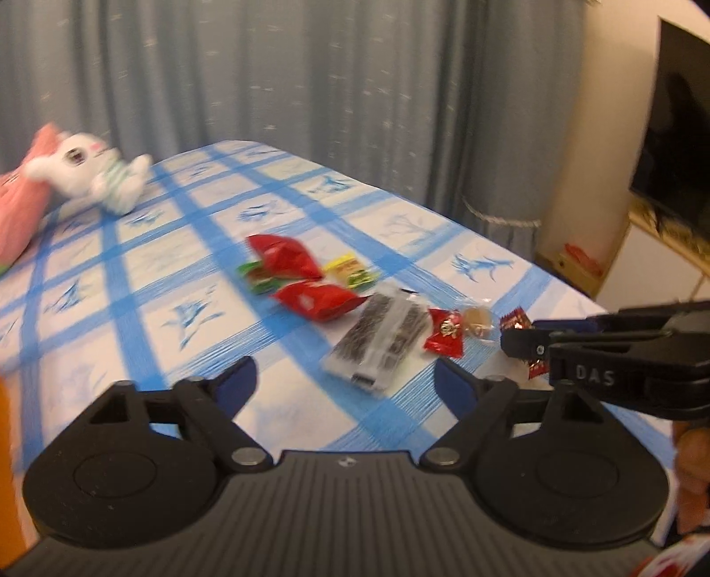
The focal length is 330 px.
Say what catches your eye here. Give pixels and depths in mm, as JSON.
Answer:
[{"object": "blue-checked bed cover", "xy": [147, 275], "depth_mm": 286}, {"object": "small red candy", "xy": [446, 337], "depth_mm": 215}, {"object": "brown sweet", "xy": [477, 320], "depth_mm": 229}, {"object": "yellow-green packet", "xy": [351, 271], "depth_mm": 277}]

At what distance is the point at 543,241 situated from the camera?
4.461ft

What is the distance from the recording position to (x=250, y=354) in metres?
0.222

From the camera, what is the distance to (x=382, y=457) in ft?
0.198

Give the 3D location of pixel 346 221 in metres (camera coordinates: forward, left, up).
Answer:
(0.360, -0.001, 0.065)

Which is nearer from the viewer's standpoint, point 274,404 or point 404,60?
point 274,404

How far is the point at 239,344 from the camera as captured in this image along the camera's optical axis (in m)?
0.228

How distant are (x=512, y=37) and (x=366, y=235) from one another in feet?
3.216

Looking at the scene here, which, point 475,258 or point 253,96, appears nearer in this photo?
point 475,258

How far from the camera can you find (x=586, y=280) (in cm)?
109.8

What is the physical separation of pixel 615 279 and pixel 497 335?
117.9 centimetres

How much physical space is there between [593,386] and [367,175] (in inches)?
42.73

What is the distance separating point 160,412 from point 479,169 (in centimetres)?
128.0

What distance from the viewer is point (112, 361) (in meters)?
0.206

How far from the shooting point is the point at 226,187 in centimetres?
43.8

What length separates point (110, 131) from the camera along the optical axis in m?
0.498

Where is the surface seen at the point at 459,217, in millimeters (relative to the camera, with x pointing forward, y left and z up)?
(1354, -490, 273)

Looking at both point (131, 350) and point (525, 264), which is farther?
point (525, 264)
